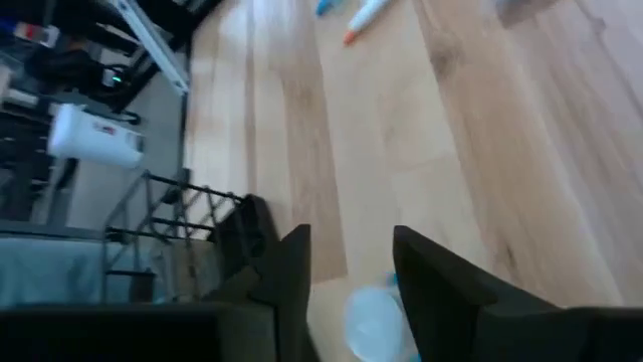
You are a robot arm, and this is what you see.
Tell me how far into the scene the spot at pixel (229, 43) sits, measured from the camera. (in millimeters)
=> 408
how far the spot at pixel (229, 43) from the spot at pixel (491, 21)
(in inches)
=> 12.5
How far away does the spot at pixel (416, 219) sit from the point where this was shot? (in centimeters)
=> 19.1
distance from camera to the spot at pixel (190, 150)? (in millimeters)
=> 410
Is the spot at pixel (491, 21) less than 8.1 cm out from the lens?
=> Nope
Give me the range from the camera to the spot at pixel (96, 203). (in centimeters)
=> 254.3
